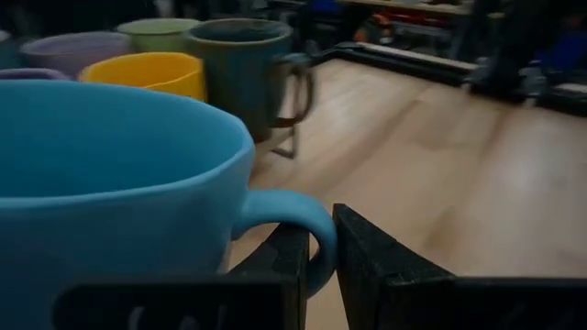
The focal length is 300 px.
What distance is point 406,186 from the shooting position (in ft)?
1.145

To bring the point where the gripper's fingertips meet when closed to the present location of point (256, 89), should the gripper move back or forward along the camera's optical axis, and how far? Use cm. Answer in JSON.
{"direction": "forward", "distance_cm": 16.2}

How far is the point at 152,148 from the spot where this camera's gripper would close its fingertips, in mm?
80

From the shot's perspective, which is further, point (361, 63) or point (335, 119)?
point (361, 63)

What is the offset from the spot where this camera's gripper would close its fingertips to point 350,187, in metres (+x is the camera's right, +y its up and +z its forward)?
(0.054, -0.004, 0.235)

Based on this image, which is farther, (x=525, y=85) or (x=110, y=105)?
(x=525, y=85)

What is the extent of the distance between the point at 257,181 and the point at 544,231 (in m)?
0.304

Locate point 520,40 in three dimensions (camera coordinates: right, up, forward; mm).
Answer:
(377, 213, 493)

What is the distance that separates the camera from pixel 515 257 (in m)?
0.271

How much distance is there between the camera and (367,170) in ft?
1.220

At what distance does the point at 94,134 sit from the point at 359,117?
0.411m

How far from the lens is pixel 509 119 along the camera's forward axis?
0.492 metres

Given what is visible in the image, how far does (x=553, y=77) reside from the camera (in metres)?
0.546

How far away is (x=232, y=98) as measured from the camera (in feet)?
0.895

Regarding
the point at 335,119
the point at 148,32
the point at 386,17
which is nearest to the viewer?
the point at 148,32

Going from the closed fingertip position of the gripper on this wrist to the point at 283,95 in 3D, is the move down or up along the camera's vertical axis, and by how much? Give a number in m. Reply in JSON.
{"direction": "up", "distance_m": 0.093}

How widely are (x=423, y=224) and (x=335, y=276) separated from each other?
0.114 metres

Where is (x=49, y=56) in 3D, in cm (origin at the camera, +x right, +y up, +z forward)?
(-20.7, 9.4, 24.8)

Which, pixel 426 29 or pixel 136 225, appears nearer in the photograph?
pixel 136 225

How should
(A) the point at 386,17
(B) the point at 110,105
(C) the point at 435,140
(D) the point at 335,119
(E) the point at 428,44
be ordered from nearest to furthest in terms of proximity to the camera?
(B) the point at 110,105 < (C) the point at 435,140 < (D) the point at 335,119 < (A) the point at 386,17 < (E) the point at 428,44

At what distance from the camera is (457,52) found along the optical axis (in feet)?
8.957

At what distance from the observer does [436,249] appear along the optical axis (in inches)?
10.86

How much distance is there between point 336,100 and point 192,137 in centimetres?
44.4

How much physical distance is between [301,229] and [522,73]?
64.5cm

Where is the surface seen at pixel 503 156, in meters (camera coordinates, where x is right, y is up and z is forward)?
(0.285, 0.016, 0.403)

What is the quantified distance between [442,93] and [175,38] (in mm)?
487

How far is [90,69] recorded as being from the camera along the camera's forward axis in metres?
0.235
